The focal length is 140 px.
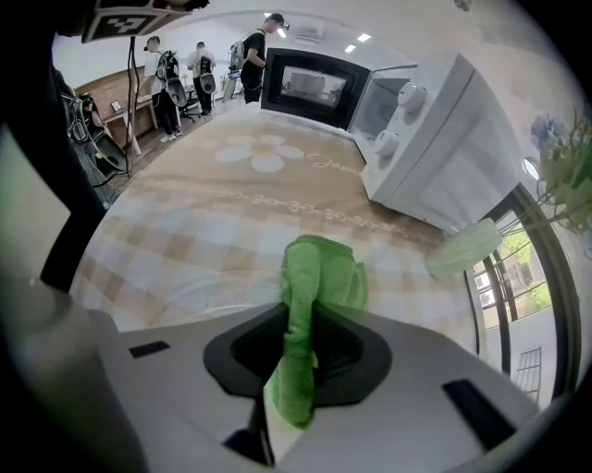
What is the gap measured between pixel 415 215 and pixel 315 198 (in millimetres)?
190

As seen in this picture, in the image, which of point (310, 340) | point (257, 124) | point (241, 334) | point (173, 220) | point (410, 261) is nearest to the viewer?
point (241, 334)

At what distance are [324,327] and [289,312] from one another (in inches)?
1.09

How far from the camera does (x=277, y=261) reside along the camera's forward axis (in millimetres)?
141

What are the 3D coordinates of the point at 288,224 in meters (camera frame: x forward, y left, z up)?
(0.169, 0.014, 0.012)

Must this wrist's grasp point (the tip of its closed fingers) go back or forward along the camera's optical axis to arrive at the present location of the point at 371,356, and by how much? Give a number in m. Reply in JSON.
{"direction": "back", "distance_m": 0.064}

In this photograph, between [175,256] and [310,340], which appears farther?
[175,256]

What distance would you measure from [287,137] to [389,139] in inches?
10.26

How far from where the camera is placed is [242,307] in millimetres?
110

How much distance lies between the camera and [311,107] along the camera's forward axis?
397 mm

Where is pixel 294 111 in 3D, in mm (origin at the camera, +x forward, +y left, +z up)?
(417, 18, 457)

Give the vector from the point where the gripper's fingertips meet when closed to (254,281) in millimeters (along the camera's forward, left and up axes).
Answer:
(19, 35, 9)

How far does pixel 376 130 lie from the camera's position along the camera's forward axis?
1.241 ft

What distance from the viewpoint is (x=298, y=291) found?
0.329 ft

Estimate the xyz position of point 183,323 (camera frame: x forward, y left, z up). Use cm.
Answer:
(8.9, 10.1, -7.8)

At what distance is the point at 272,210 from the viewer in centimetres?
17.6

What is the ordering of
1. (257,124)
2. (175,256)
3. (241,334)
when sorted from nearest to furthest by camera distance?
1. (241,334)
2. (175,256)
3. (257,124)

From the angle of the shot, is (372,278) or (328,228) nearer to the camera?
(372,278)

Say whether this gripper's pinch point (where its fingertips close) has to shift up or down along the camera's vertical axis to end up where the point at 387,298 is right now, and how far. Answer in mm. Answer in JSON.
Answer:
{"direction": "down", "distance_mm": 22}

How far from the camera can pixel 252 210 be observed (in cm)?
17.0

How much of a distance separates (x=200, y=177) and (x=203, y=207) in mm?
69

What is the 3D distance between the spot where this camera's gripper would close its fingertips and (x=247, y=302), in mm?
41

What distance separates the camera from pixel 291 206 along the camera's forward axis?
0.187m

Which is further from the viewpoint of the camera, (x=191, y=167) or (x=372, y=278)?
(x=191, y=167)

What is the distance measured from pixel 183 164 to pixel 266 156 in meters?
0.157

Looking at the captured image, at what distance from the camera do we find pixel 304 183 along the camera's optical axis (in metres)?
0.221

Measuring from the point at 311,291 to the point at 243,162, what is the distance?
0.779ft
